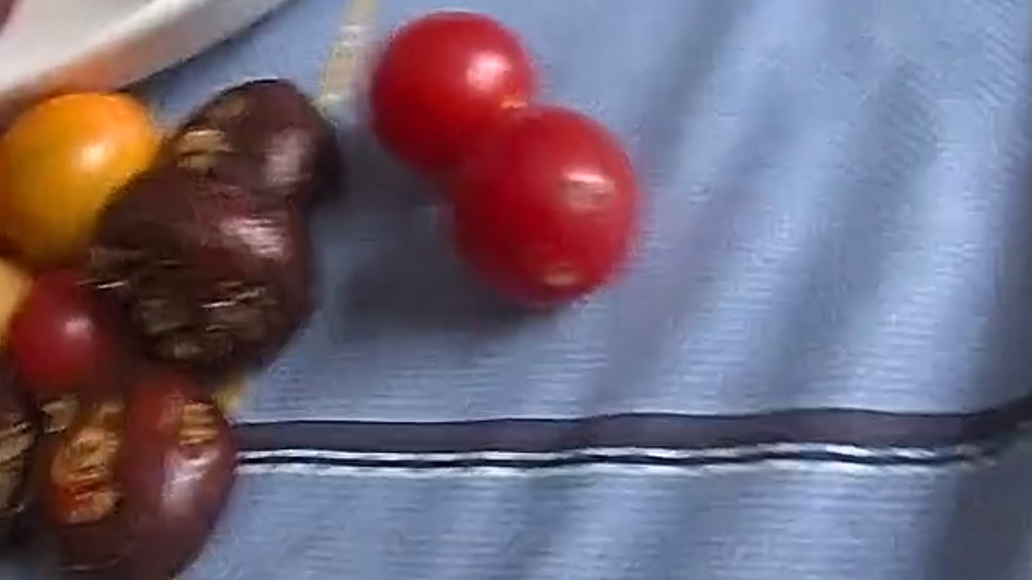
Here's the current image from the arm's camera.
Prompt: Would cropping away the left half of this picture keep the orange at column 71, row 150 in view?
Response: no

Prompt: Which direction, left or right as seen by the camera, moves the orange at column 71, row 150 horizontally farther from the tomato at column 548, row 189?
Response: left

